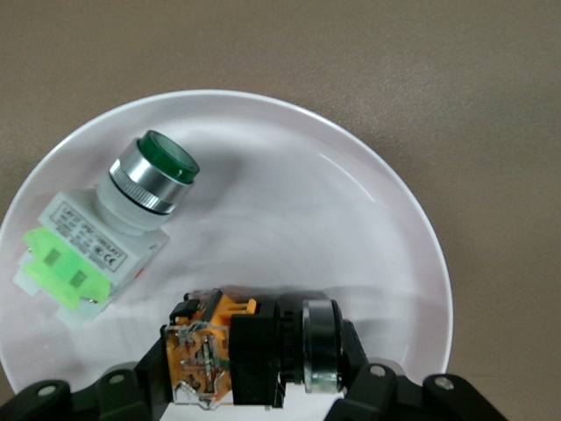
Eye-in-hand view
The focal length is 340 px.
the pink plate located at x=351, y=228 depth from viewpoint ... 14.1 centimetres
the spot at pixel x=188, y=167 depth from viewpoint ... 12.3 centimetres
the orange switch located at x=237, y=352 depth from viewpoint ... 12.4 centimetres
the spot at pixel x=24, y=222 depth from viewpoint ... 13.1 centimetres
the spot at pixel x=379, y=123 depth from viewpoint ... 13.6 centimetres
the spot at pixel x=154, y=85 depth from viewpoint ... 13.7 centimetres
